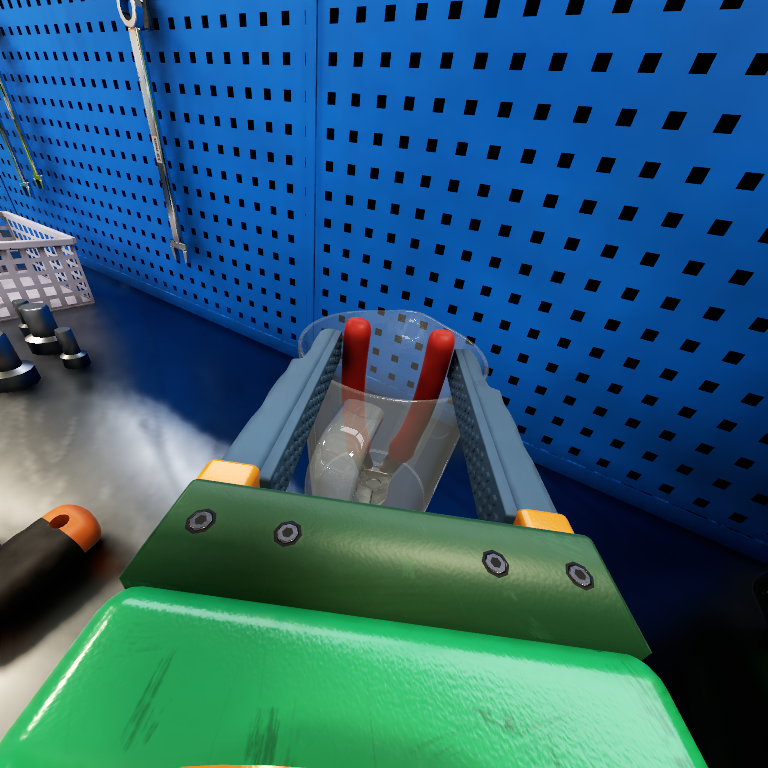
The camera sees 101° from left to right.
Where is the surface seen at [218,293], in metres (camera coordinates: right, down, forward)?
(-0.252, -0.138, 0.478)

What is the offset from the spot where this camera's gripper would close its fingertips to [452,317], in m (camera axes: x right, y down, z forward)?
(0.062, -0.051, 0.148)

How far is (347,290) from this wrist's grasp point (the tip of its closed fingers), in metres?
0.221

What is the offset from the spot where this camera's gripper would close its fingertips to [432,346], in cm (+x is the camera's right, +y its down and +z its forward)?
(1.7, -0.2, -1.6)

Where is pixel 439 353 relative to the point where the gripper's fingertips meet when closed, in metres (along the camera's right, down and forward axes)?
(0.020, 0.001, -0.015)

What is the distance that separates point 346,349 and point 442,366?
4.9 cm

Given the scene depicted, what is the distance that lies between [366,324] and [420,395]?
0.050m

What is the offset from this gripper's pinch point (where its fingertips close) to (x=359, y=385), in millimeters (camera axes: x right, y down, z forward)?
(-20, 17, 3)

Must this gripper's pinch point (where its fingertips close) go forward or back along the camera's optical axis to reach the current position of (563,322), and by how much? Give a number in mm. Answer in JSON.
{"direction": "forward", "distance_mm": 102}

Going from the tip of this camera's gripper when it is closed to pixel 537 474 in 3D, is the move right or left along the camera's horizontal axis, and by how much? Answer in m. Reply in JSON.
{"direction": "right", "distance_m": 0.038}

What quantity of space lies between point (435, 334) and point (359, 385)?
0.050 metres

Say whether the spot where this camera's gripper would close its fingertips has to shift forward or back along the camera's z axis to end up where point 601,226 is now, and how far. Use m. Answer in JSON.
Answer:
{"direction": "forward", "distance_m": 0.063}

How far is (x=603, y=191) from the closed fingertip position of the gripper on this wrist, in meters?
0.199

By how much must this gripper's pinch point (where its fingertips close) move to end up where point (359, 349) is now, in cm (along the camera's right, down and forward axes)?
(-1.9, -0.1, -1.3)

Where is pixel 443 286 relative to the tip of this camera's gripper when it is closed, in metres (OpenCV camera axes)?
(0.052, -0.079, 0.139)

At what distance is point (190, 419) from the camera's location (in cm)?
32.4

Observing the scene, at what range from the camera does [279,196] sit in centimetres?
35.2

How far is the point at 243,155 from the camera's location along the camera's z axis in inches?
13.86

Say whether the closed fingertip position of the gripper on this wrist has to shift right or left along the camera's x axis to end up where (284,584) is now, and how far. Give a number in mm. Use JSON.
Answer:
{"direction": "left", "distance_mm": 22}

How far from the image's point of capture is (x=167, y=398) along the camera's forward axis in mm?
346
